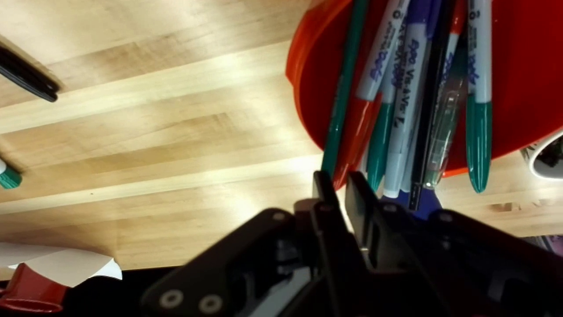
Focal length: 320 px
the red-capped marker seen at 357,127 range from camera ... 164 mm.
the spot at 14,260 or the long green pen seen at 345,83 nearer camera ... The long green pen seen at 345,83.
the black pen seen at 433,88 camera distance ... 164 mm.
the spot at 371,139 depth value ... 171 mm.
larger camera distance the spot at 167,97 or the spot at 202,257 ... The spot at 167,97.
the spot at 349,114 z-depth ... 166 mm.
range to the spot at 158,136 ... 293 mm.
